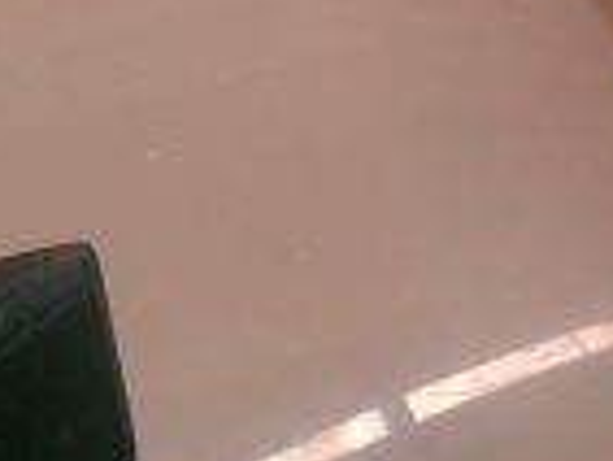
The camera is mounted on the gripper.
[request] Estimate depth: the pink basket seen at (345,206).
a: 0.959 m
b: 0.455 m
c: 0.216 m
[reply] c
[request] I want to know how far the surface at (576,145) is from the pink basket seen at (345,206).
a: 0.056 m
b: 0.113 m
c: 0.230 m
[reply] a
[request] How far is the surface at (571,171) to the surface at (41,189)?
a: 0.292 m
b: 0.461 m
c: 0.117 m
d: 0.185 m
[reply] c
[request] Camera distance of the surface at (445,23)?
a: 0.125 m
b: 0.246 m
[reply] b
[request] Depth of the surface at (576,145) from the viewer?
a: 0.351 m
b: 0.219 m
c: 0.563 m
d: 0.136 m
[reply] b
